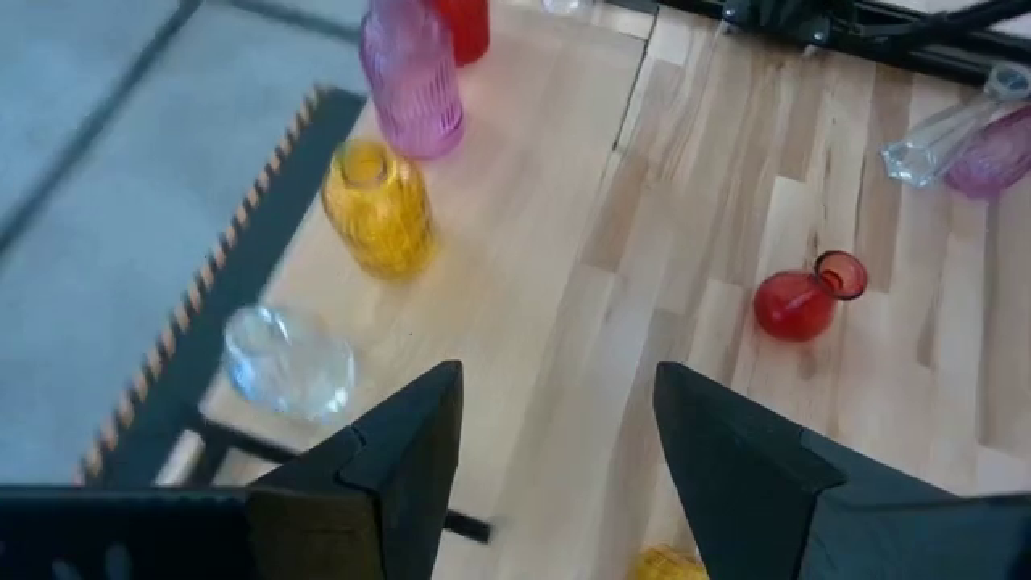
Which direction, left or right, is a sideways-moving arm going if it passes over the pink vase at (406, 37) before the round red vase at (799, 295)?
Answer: Right.
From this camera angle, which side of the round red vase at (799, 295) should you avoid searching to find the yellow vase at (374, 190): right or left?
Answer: Right.
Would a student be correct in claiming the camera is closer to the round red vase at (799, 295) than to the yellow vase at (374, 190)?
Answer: No.
